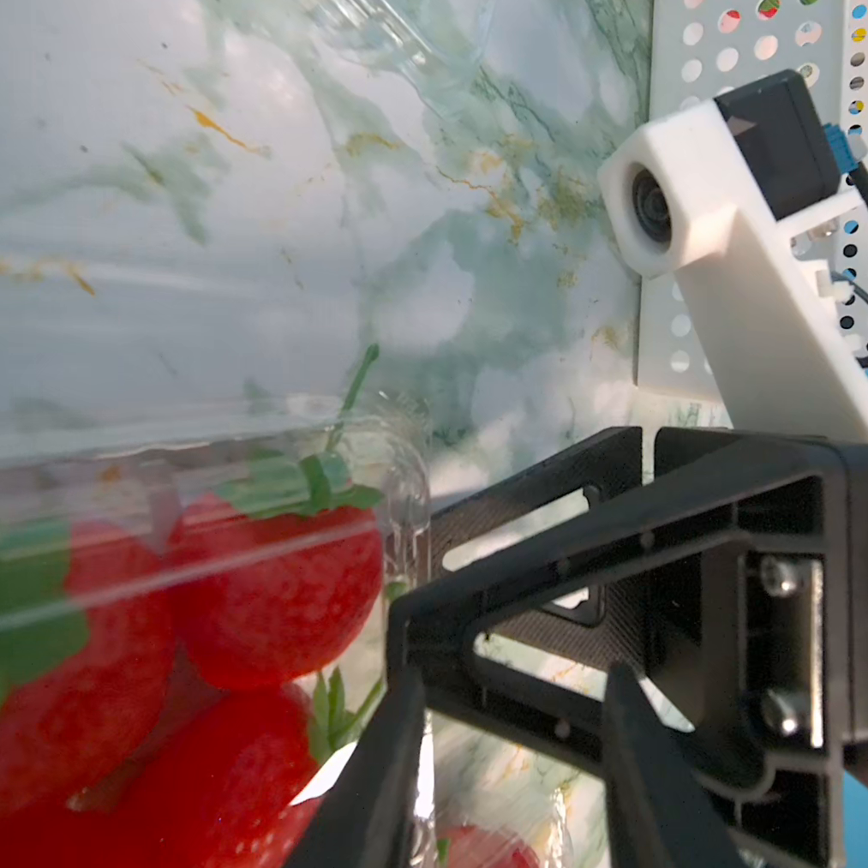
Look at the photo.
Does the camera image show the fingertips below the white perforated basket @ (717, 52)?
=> Yes.
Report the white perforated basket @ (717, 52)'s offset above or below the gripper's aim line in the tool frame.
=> 9.0 centimetres up.
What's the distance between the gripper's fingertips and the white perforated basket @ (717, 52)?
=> Approximately 24.5 centimetres.
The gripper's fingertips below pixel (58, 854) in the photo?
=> No.
